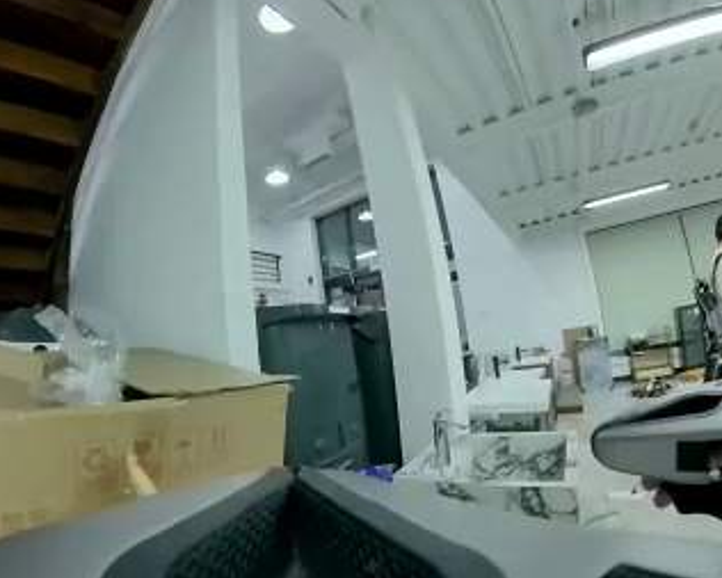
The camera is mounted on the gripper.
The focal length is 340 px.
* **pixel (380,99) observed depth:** 1612 millimeters
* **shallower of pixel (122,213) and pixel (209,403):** pixel (209,403)
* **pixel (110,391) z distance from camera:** 429 millimeters
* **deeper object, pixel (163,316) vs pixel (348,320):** pixel (348,320)
